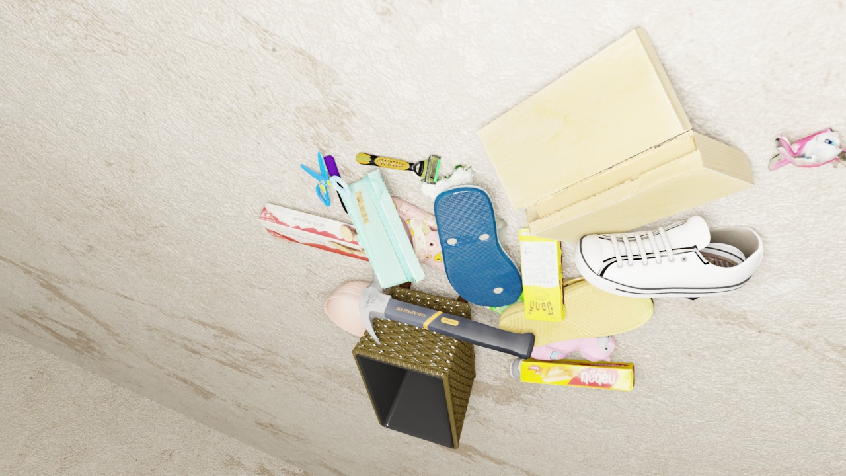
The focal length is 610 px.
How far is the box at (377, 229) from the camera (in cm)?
98.6
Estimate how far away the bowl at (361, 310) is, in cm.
126.1
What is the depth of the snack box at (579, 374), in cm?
113.6
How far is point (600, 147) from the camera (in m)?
0.692
